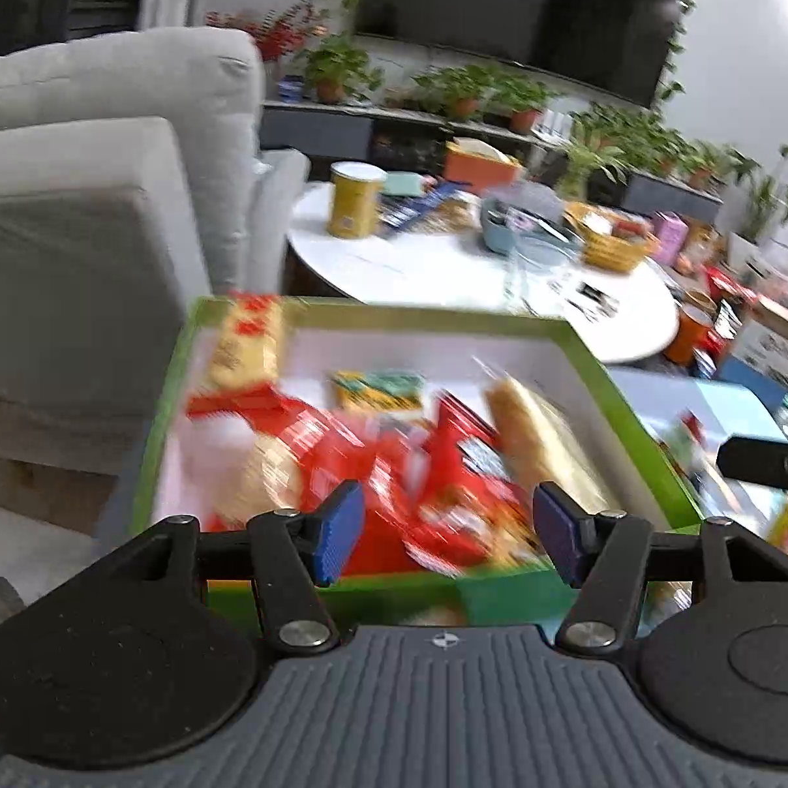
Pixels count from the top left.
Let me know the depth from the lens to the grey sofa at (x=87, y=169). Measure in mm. 231 millimetres
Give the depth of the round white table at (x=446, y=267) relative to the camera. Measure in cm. 76.5 centimetres
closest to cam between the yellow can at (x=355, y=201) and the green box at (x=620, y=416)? The green box
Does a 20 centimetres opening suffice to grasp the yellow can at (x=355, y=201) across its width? Yes
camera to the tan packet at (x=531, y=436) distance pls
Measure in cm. 26.9 centimetres
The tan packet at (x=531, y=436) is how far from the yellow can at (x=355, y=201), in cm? 59.7 centimetres
